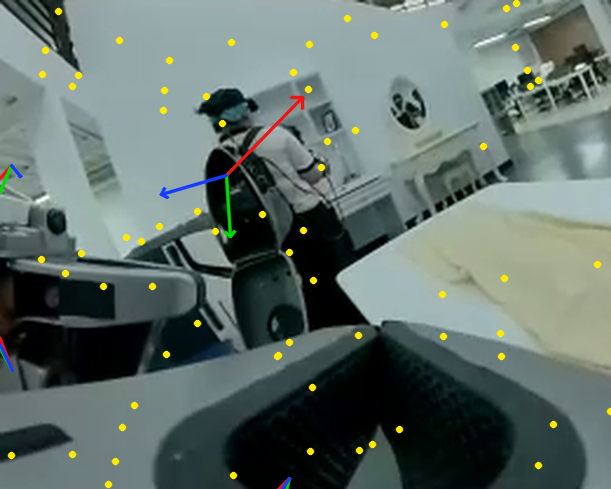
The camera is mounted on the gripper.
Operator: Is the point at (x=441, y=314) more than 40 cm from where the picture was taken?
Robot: yes
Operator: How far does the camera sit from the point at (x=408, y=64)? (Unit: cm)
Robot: 351 cm
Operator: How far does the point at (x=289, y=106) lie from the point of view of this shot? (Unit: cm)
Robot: 323 cm
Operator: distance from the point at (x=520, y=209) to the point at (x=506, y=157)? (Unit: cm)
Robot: 376 cm
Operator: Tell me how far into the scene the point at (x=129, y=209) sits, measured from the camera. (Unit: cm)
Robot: 324 cm
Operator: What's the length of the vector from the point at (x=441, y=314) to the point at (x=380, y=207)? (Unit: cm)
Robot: 296 cm
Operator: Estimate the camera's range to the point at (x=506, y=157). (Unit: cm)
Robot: 383 cm
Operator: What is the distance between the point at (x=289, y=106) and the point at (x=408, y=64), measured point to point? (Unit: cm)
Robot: 153 cm
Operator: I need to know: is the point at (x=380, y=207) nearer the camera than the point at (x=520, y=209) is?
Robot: no
